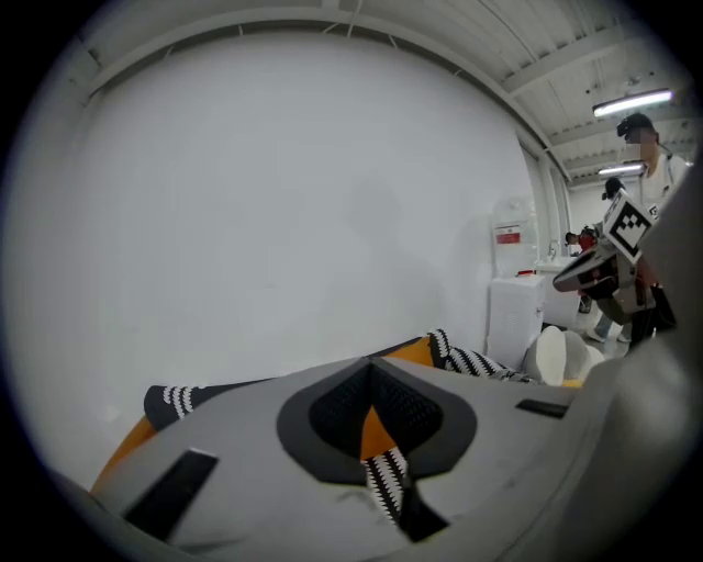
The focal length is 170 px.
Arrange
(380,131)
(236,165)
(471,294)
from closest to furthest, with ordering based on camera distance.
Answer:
(236,165) → (380,131) → (471,294)

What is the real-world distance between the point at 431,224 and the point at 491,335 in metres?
0.811

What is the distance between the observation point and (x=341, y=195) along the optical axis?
0.581 meters

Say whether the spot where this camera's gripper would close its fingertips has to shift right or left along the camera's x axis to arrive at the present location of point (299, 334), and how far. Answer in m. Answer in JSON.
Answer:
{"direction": "left", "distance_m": 0.231}

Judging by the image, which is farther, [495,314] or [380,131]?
[495,314]

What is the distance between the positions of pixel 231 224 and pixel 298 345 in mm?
497

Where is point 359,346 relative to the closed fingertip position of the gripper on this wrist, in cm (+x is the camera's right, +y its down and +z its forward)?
(-0.8, 23.6, 53.6)

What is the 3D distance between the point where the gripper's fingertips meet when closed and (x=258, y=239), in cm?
56.0

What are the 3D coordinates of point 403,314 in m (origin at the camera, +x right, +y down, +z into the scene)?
(0.193, 0.169, 0.698)

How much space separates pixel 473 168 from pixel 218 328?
154.1 cm

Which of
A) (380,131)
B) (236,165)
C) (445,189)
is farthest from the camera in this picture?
(445,189)

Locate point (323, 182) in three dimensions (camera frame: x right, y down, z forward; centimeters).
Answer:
(-13.5, -34.8, 55.8)

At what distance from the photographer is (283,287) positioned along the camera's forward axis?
0.543m

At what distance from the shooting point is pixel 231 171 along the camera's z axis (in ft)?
1.475

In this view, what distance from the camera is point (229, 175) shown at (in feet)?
1.471

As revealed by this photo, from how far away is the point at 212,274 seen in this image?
1.512ft

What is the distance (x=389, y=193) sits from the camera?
0.639m

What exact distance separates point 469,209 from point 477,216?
0.080 metres

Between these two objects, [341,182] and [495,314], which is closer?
[341,182]

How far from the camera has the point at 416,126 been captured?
66.3 cm

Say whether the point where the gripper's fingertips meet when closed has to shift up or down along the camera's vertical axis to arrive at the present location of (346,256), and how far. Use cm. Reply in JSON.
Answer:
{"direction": "up", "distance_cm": 12.7}

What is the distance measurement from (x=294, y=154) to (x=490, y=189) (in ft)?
3.885

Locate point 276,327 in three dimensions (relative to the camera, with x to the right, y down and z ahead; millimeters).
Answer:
(-300, 186, 541)

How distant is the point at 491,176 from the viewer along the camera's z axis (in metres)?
0.868

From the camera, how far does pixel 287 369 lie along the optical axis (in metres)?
0.558

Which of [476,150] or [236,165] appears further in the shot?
[476,150]

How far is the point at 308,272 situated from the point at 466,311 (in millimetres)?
846
